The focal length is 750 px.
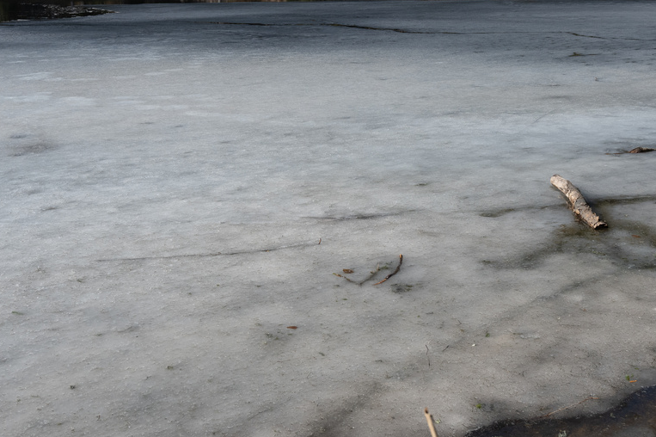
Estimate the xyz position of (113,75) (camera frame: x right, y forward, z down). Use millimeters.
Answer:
(-3098, 11343, -2106)

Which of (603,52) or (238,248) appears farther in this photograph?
(603,52)

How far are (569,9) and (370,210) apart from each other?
21.1 meters

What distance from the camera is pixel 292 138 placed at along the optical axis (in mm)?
7126

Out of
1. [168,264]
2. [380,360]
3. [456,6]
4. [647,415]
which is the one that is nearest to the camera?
[647,415]

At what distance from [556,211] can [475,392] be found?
2.26 meters

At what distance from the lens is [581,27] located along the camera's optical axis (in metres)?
17.0

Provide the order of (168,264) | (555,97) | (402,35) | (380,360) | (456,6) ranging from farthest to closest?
(456,6)
(402,35)
(555,97)
(168,264)
(380,360)

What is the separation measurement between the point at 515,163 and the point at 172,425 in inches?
154

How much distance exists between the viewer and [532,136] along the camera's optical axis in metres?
6.85

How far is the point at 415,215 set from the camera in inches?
194

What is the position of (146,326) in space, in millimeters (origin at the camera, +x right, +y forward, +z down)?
(-828, 3627, 496)

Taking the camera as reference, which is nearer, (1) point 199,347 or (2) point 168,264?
(1) point 199,347

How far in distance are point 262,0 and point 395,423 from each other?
35.1 meters

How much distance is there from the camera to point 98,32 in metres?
18.5

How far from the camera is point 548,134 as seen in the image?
6895 mm

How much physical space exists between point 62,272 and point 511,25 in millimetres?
15668

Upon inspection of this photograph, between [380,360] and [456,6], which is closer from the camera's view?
[380,360]

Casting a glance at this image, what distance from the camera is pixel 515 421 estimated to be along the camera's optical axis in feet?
8.99

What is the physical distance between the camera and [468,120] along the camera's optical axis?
300 inches

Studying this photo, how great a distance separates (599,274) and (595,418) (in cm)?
135

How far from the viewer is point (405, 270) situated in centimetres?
409

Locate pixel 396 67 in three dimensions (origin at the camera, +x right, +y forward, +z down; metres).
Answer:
(1.07, 11.43, -2.32)
